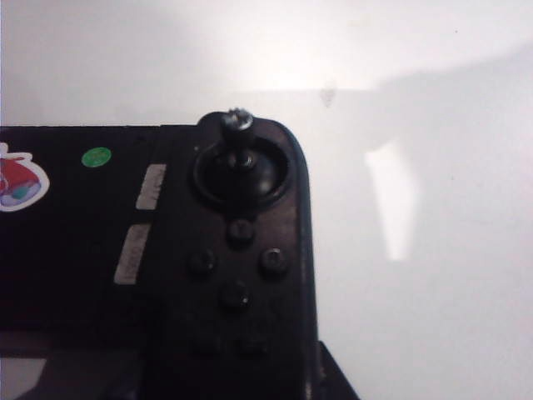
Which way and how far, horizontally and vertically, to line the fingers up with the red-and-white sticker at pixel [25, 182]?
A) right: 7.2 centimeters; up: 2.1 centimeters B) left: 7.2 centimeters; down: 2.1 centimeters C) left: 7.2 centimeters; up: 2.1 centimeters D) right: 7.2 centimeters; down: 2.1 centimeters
C
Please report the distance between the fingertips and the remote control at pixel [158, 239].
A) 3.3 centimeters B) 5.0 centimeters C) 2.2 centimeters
A
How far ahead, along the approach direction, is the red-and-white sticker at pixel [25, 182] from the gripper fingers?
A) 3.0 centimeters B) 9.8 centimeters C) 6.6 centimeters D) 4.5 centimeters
D
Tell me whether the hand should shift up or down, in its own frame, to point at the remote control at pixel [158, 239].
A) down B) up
B
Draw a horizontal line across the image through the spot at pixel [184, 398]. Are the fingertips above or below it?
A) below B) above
B
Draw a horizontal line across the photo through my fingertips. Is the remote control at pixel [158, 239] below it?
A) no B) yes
A
